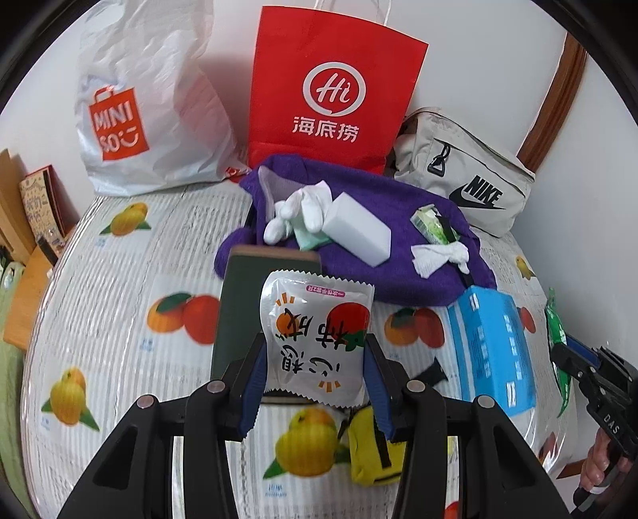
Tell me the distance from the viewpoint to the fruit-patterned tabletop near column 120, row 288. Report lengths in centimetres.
Somewhere near 20.9 cm.
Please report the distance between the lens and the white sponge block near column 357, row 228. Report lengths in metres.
Roughly 0.259 m.
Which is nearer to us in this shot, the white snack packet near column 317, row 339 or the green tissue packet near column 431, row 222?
The white snack packet is in front.
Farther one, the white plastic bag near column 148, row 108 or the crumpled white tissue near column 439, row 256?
My answer is the crumpled white tissue.
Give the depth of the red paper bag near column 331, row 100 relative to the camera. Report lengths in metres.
That's 0.273 m.
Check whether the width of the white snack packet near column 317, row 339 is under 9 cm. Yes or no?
yes
